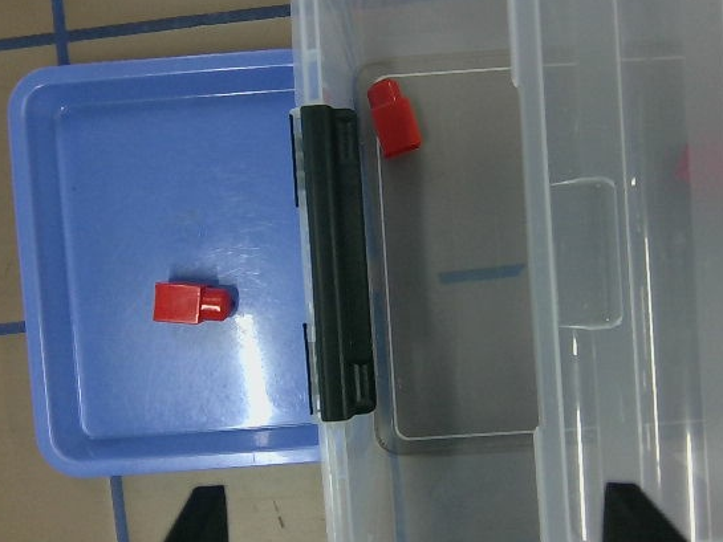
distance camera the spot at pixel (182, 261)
52.7 cm
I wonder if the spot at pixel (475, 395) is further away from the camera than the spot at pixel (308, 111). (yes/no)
yes
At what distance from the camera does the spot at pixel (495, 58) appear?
50.5 cm
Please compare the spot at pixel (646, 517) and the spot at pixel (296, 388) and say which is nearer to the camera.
the spot at pixel (646, 517)
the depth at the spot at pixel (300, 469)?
52.9 cm
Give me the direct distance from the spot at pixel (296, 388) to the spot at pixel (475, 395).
15.2 cm
